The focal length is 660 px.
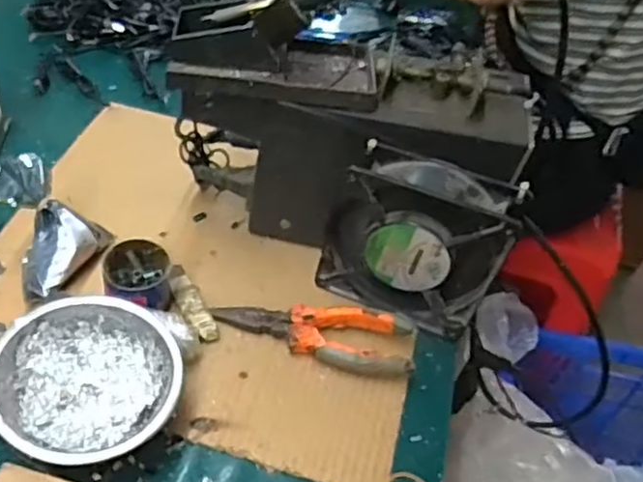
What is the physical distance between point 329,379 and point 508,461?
0.752 ft

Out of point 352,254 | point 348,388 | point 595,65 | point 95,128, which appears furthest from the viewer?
point 595,65

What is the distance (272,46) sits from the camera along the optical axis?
1.563 feet

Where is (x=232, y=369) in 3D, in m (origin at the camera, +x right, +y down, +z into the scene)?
(-0.067, 0.094, 0.478)

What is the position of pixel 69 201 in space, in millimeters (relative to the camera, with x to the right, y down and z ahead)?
(-230, -37, 577)

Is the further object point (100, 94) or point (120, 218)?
point (100, 94)

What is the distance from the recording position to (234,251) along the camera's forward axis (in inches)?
22.19

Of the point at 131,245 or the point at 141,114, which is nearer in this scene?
the point at 131,245

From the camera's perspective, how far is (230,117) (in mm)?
505

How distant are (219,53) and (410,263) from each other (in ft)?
0.657

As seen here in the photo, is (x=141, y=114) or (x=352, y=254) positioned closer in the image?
(x=352, y=254)

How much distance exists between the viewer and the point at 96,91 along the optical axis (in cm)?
71.9

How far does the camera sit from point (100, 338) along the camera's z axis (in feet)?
1.495

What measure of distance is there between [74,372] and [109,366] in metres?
0.025

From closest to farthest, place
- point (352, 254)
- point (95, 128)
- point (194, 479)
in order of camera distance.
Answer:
point (194, 479)
point (352, 254)
point (95, 128)

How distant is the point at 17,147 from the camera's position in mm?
610

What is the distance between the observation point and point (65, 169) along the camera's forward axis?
0.606m

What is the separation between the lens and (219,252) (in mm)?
559

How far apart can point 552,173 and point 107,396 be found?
0.774 meters

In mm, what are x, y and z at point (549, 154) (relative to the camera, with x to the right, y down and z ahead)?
(294, -112, 1019)

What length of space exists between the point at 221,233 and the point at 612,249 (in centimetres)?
76.9

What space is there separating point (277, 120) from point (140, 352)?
19.7 centimetres

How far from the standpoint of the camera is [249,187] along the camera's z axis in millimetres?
559
